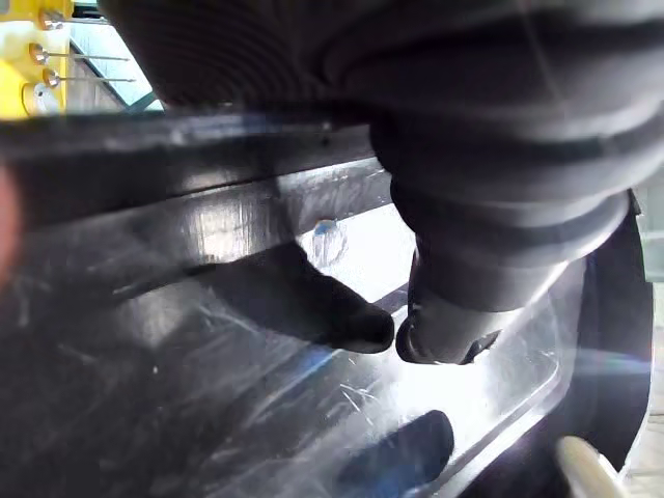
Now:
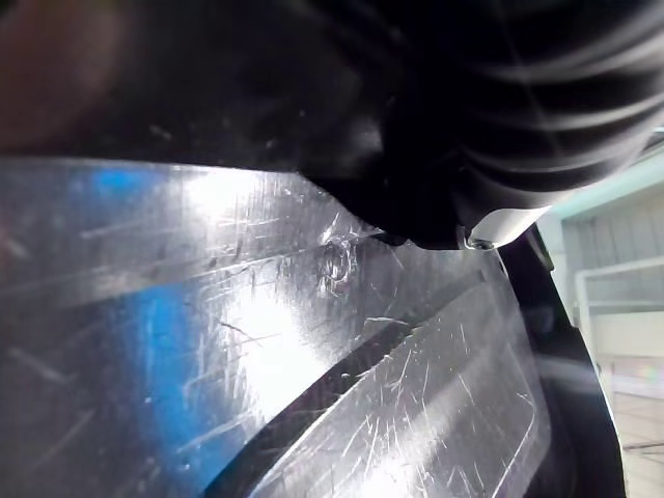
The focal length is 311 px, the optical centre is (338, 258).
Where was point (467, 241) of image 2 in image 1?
moved
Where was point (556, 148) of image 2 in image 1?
on the gripper
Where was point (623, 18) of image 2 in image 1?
on the gripper
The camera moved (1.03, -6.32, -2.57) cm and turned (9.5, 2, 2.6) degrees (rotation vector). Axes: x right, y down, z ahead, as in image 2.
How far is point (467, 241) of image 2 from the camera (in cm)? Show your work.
In image 1: it moved, so can't triangulate
Depth by eye ≈ 8.2 cm
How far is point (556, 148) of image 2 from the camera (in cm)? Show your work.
In image 1: it moves with the camera, so can't triangulate
Depth by eye ≈ 4.7 cm
